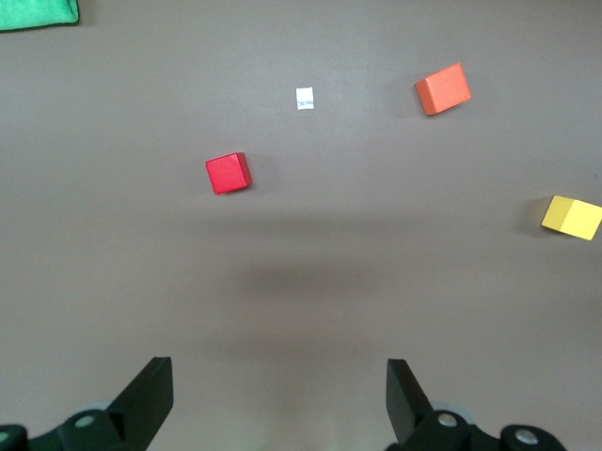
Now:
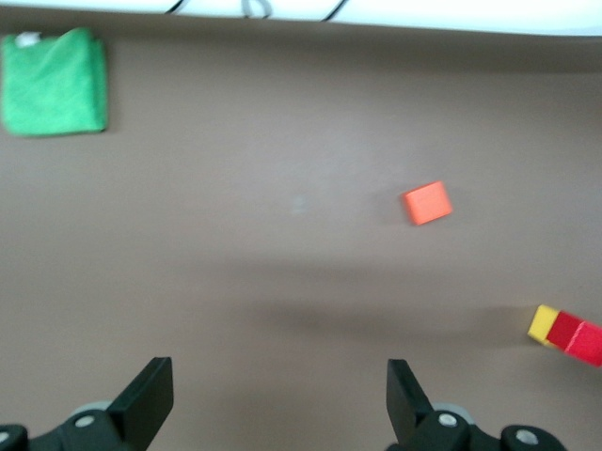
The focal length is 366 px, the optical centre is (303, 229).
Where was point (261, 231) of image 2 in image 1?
[265, 132]
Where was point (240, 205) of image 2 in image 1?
[241, 104]
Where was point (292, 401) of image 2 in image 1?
[306, 307]
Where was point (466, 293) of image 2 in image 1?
[481, 187]
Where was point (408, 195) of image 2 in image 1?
[423, 83]
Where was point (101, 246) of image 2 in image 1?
[92, 159]
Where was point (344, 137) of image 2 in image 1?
[353, 19]
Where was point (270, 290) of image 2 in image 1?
[279, 196]
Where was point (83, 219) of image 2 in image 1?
[68, 129]
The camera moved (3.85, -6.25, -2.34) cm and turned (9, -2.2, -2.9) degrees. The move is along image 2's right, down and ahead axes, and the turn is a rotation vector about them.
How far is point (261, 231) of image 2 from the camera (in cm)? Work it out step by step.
Match in image 1: (265, 132)
Lens distortion: small
Corrected for the turn = (265, 132) rotated by (-9, 2.2, 2.9) degrees = (283, 190)
Shift in y = 190 − 231 = -41 px
Pixels from centre = 190 − 229 = -39 px
Depth = (focal length × move down − pixels from centre × move ahead) ÷ shift = (366 × (-6.25) − (-39) × (-2.34)) ÷ (-41) = (-2287.5 − 91.26) ÷ (-41) = -2378.76 ÷ (-41) = 58.0 cm
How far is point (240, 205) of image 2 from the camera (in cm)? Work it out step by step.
Match in image 1: (241, 104)
Lens distortion: small
Corrected for the turn = (241, 104) rotated by (-9, 2.2, 2.9) degrees = (262, 163)
Shift in y = 163 − 205 = -42 px
Pixels from centre = 163 − 229 = -66 px
Depth = (focal length × move down − pixels from centre × move ahead) ÷ shift = (366 × (-6.25) − (-66) × (-2.34)) ÷ (-42) = (-2287.5 − 154.44) ÷ (-42) = -2441.94 ÷ (-42) = 58.1 cm
